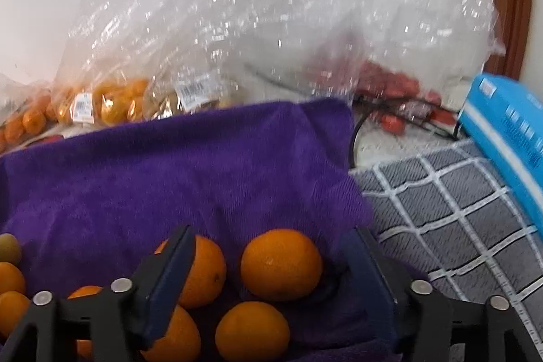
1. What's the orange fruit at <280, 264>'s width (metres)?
In reality, the orange fruit at <280, 264> is 0.039 m wide.
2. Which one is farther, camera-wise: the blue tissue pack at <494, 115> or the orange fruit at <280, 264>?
Between the blue tissue pack at <494, 115> and the orange fruit at <280, 264>, the greater distance from the camera belongs to the blue tissue pack.
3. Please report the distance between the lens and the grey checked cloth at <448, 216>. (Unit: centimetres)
The z-distance from the camera to the grey checked cloth at <448, 216> is 17.1 cm.
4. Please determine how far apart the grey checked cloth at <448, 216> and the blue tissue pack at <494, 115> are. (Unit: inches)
The grey checked cloth at <448, 216> and the blue tissue pack at <494, 115> are 4.0 in apart.
